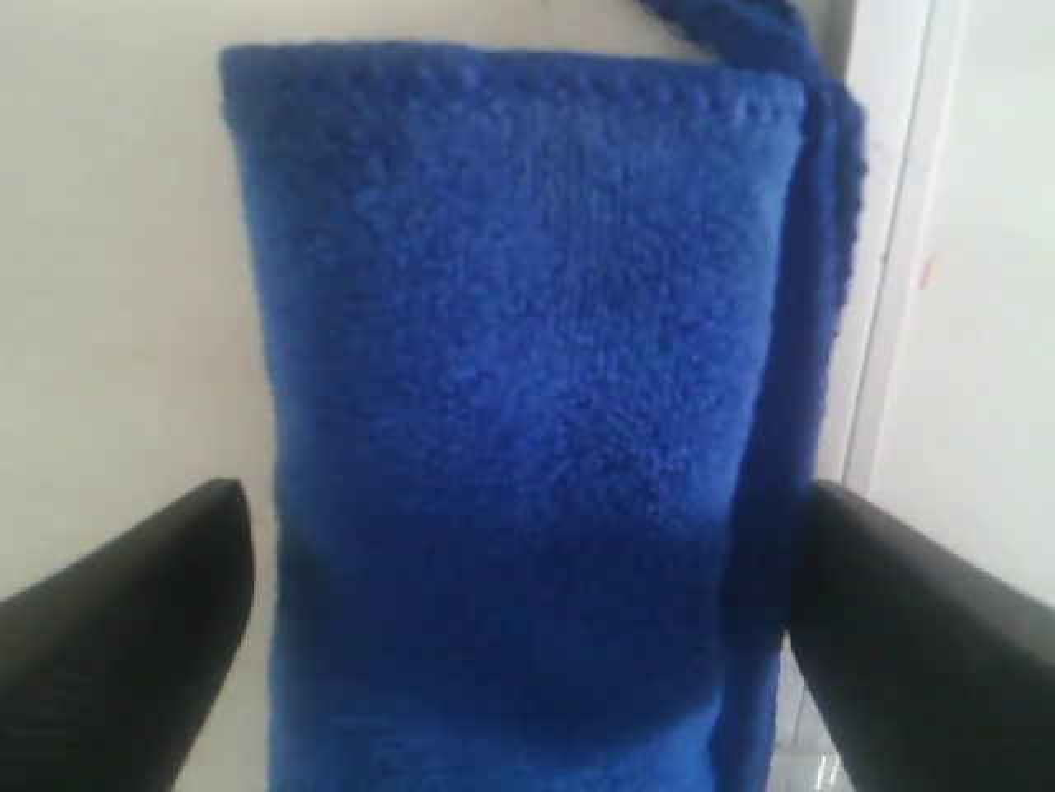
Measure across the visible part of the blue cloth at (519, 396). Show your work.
True size ≈ 6.9 cm
Opposite edges: (276, 396), (821, 396)
Apparent size = 821 - 276 = 545 px
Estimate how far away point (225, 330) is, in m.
0.131
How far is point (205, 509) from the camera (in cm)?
10.3
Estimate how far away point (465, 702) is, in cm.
10.5
